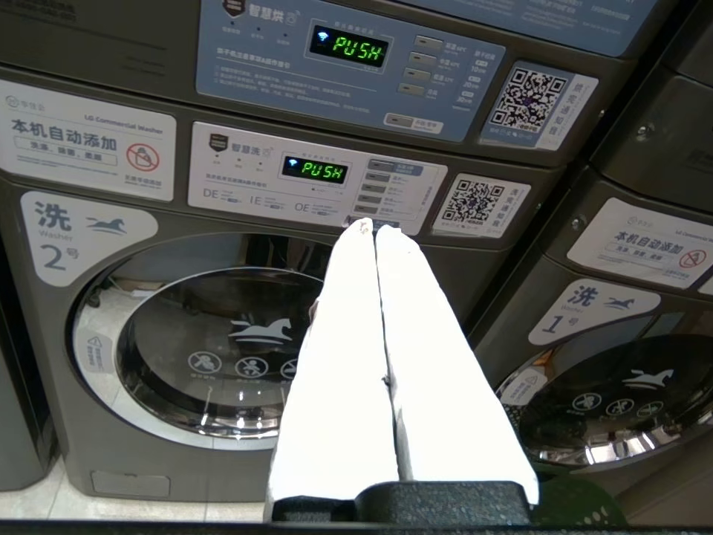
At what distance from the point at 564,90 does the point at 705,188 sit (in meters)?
0.235

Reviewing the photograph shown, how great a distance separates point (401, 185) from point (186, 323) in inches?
15.00

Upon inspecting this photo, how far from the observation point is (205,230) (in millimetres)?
578

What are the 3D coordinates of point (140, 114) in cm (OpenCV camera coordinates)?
(-21.1, -14.9, 47.0)

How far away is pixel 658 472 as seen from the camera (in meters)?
1.273

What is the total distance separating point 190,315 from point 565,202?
54.4 cm

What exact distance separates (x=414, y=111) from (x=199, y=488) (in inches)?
37.49

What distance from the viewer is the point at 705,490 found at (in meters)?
1.271

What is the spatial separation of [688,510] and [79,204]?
1.633 meters

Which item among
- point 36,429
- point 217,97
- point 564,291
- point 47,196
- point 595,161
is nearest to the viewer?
point 217,97

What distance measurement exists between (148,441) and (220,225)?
560 millimetres

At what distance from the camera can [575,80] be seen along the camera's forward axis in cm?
51.8

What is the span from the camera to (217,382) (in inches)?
32.13

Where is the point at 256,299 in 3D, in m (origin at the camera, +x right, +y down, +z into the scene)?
(-0.143, 0.045, 0.700)

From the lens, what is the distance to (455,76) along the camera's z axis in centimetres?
48.7

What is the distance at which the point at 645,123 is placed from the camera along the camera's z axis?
575mm

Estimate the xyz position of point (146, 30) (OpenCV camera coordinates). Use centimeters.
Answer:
(-18.1, -20.5, 41.7)

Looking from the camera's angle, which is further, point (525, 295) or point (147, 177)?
point (525, 295)

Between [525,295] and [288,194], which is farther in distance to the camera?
[525,295]

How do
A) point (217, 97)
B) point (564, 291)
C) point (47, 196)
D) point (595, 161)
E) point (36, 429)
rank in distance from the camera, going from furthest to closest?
point (36, 429)
point (564, 291)
point (595, 161)
point (47, 196)
point (217, 97)

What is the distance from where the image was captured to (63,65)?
43.0 centimetres

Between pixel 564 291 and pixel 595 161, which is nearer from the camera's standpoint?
pixel 595 161

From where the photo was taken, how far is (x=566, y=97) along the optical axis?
530mm
